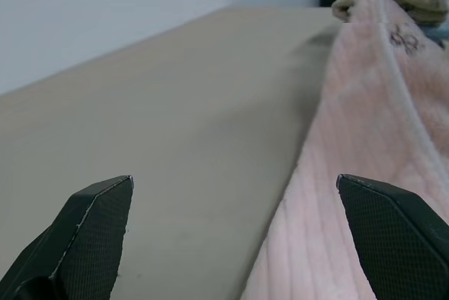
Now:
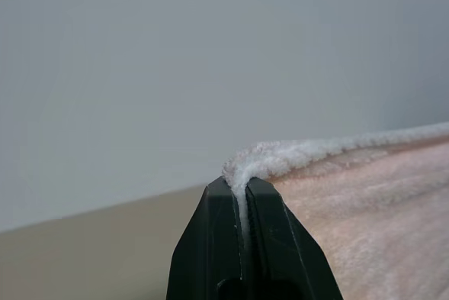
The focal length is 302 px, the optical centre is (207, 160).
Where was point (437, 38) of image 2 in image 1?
out of view
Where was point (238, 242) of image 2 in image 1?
on the gripper
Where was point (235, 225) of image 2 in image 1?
on the gripper
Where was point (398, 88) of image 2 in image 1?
out of view
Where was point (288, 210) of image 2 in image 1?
on the gripper
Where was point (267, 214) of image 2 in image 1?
on the gripper
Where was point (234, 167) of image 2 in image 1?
moved
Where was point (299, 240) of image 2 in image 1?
on the gripper
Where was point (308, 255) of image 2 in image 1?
on the gripper
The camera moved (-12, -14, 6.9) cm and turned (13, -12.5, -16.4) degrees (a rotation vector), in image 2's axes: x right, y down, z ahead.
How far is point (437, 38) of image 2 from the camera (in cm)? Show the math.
Match in image 1: out of view, so can't triangulate
Depth ≈ 85.6 cm
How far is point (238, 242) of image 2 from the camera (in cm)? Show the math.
Match in image 1: it moves with the camera, so can't triangulate
Depth ≈ 6.6 cm
